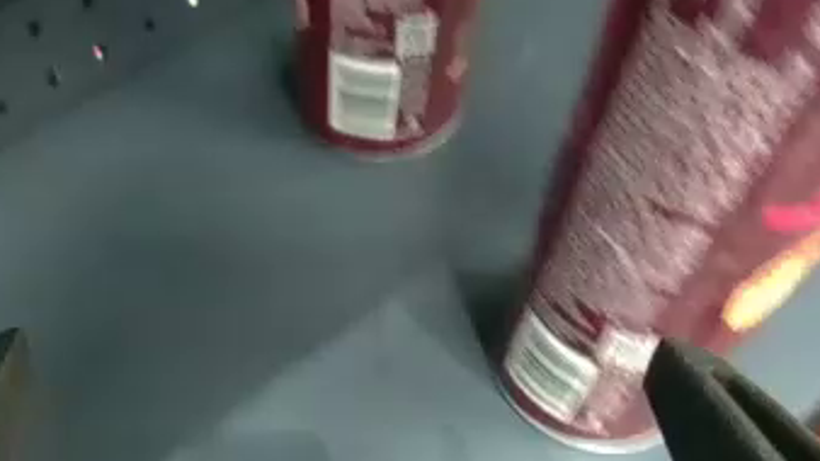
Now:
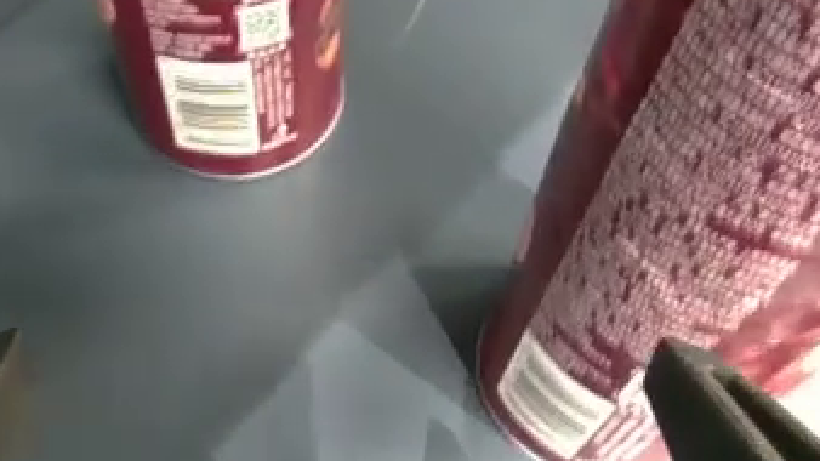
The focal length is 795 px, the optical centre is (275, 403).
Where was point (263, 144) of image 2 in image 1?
[396, 134]
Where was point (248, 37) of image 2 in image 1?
[402, 47]
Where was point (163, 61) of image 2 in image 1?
[335, 57]
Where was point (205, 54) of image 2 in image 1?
[368, 55]
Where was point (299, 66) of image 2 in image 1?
[435, 77]
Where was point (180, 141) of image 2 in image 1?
[333, 124]
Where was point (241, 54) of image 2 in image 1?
[395, 59]
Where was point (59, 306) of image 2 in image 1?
[225, 233]
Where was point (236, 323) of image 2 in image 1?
[359, 261]
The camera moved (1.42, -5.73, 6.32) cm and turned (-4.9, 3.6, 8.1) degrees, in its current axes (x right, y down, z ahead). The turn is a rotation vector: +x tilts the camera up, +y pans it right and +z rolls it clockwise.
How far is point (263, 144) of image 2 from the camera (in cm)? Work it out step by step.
In image 1: (396, 134)
Lens distortion: small
Corrected for the turn = (396, 134) rotated by (4.9, -3.6, -8.1) degrees = (304, 46)
Shift in y = 46 - 144 = -98 px
Pixels from centre = 46 - 403 = -357 px
Depth = (focal length · move down - pixels from centre · move ahead) / shift = (795 · (-5.73) - (-357) · 6.32) / (-98) = (-4555.35 - (-2256.24)) / (-98) = -2299.11 / (-98) = 23.5 cm
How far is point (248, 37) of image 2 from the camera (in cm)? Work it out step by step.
In image 1: (402, 47)
Lens distortion: small
Corrected for the turn = (402, 47) rotated by (4.9, -3.6, -8.1) degrees = (298, -47)
Shift in y = -47 - 37 = -84 px
Pixels from centre = -47 - 403 = -450 px
Depth = (focal length · move down - pixels from centre · move ahead) / shift = (795 · (-5.73) - (-450) · 6.32) / (-84) = (-4555.35 - (-2844)) / (-84) = -1711.35 / (-84) = 20.4 cm
